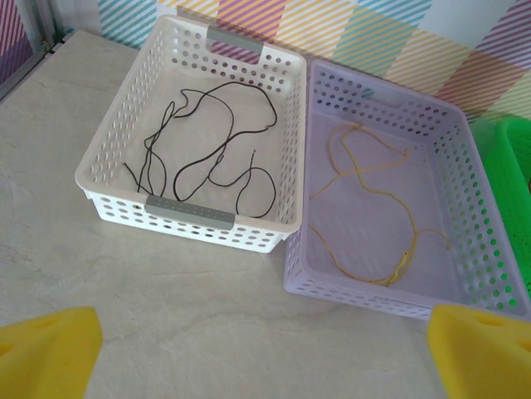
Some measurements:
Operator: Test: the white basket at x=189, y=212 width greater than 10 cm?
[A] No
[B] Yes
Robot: B
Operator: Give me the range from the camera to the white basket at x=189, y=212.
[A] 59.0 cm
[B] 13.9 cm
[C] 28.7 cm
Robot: C
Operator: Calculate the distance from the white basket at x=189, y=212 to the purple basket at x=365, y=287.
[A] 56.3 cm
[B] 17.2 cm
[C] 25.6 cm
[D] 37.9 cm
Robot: B
